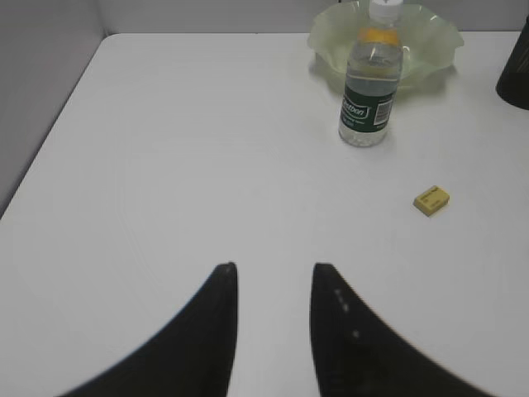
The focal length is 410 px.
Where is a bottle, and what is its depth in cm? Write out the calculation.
Location: (375, 59)
Edges: (347, 68), (400, 76)
Apparent span = √((400 − 347)² + (76 − 68)²) = 54 px
Actual span ≈ 5.7 cm
Distance = focal length × actual span / apparent span = 410 × 5.7 / 54 = 43.3 cm
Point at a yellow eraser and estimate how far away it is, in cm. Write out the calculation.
Location: (434, 198)
Edges: (419, 209), (444, 191)
Apparent span = √((444 − 419)² + (209 − 191)²) = 31 px
Actual span ≈ 3.4 cm
Distance = focal length × actual span / apparent span = 410 × 3.4 / 31 = 45.0 cm
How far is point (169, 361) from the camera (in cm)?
7.1
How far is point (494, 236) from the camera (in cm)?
41.1
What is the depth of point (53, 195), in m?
0.455
